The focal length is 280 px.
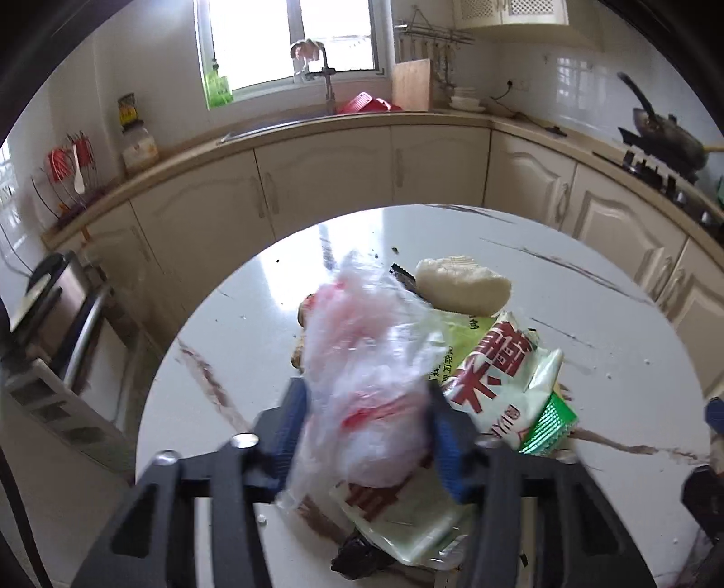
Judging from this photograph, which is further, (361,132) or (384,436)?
(361,132)

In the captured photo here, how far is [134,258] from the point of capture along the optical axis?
2.201 ft

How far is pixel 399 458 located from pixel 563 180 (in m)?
0.958

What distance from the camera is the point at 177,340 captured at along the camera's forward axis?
22.1 centimetres

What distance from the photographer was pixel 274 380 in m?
0.189

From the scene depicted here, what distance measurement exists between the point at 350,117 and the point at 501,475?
2.888 ft

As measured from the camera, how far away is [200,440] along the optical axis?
0.504ft

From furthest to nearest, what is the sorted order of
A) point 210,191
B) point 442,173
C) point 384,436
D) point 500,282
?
point 442,173 → point 210,191 → point 500,282 → point 384,436

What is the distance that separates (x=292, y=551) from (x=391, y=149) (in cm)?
93.0

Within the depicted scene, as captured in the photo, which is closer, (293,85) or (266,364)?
(266,364)

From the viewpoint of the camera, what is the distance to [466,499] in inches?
2.55

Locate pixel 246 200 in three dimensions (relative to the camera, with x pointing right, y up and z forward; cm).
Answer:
(-34.4, 33.5, 72.5)

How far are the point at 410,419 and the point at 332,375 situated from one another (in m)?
0.036

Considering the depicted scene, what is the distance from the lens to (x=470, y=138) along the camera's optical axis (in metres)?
0.822

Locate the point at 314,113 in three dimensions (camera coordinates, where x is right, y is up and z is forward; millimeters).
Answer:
(-235, 937, 1053)

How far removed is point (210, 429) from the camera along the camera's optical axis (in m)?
0.160

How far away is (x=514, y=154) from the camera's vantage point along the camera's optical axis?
2.641 feet
